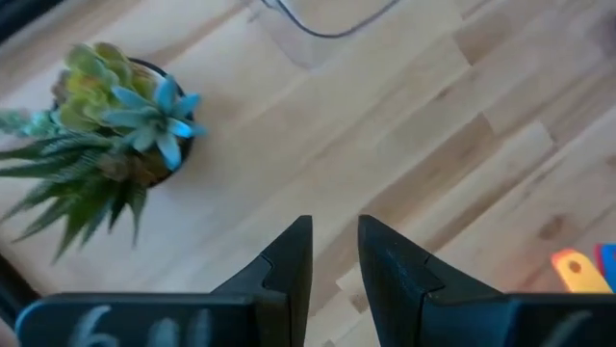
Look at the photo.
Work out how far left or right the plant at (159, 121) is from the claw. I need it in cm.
11.2 cm left
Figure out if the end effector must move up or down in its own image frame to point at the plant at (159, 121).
Up
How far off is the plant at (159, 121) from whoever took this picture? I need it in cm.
20.8 cm
